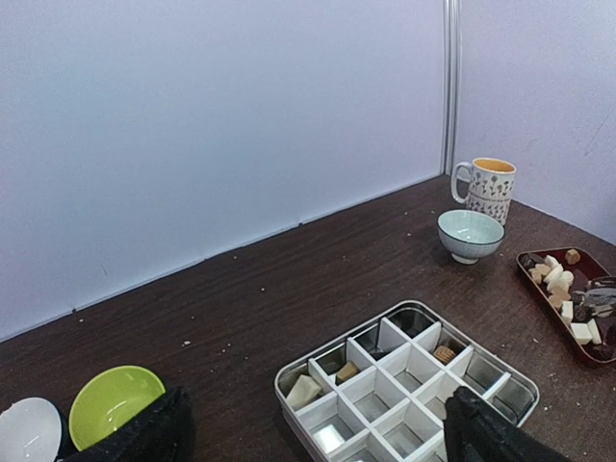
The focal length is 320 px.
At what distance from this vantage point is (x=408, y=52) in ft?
2.159

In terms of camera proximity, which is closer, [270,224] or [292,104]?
[292,104]

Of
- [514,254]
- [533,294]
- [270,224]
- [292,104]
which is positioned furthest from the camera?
[270,224]

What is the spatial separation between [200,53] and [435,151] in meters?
0.655

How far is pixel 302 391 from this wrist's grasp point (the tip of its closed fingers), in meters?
0.211

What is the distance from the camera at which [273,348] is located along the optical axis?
14.62 inches

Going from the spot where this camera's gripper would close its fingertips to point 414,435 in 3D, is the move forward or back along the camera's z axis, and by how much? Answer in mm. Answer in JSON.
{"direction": "forward", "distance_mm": 164}

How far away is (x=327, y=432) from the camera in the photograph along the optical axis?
27.0cm

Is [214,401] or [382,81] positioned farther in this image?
[382,81]

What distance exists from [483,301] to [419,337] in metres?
0.161

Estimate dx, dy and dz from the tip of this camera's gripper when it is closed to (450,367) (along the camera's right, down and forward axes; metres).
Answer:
(0.125, 0.066, 0.178)

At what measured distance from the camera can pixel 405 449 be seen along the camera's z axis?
247 mm

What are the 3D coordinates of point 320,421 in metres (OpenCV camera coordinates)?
(0.003, 0.168, 0.271)

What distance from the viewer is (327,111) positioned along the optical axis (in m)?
0.607

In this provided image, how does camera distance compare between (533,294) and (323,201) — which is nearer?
(533,294)

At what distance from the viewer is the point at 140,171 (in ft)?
1.502

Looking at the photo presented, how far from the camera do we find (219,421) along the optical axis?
287mm

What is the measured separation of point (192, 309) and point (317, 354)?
0.230 meters

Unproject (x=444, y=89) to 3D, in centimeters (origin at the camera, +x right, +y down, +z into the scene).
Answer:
(34.6, -41.1, 76.8)

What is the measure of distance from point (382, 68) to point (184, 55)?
422 mm

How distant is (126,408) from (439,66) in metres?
0.946

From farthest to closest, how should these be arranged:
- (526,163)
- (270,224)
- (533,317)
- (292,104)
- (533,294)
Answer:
(526,163), (270,224), (292,104), (533,294), (533,317)

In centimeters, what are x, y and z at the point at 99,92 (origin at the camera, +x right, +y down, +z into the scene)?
(-32.3, -22.0, 37.4)

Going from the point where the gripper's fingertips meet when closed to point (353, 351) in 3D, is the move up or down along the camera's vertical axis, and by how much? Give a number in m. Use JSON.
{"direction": "down", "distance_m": 0.058}

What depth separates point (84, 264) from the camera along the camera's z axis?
452 millimetres

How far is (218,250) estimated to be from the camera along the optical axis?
1.944 feet

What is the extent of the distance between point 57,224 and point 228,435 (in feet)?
1.361
